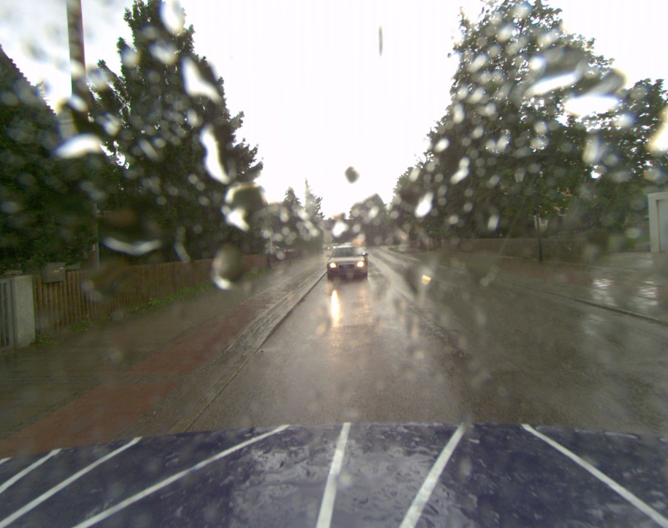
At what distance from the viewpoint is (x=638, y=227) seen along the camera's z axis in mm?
27030

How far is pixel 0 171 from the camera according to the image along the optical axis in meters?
5.02

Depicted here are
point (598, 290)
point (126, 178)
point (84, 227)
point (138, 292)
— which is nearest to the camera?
point (84, 227)

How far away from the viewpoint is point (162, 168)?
11.8 metres

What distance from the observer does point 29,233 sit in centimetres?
564

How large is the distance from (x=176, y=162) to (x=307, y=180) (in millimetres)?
45683

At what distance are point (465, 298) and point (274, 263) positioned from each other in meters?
15.2

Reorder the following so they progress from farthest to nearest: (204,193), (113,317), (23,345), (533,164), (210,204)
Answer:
(533,164) > (210,204) > (204,193) > (113,317) > (23,345)

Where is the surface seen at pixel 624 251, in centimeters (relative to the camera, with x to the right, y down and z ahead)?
(1394, -63, 1603)

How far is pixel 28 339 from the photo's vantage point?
18.4 ft

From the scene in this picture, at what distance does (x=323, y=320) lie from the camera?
7643 millimetres

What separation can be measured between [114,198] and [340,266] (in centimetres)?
810

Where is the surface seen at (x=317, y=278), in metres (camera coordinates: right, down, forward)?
(-0.66, 0.62, 15.34)

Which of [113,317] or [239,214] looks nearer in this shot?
[113,317]

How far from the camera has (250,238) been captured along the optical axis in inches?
732

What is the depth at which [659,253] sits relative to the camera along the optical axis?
14398 mm

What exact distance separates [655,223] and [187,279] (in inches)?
742

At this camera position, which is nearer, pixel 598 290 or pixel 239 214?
pixel 598 290

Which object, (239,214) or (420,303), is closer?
(420,303)

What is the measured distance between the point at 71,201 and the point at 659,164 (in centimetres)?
2323

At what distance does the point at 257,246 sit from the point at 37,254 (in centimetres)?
1226

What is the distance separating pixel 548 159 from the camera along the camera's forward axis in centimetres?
1961

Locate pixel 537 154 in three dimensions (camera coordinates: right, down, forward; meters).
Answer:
(13.82, -7.39, 22.67)
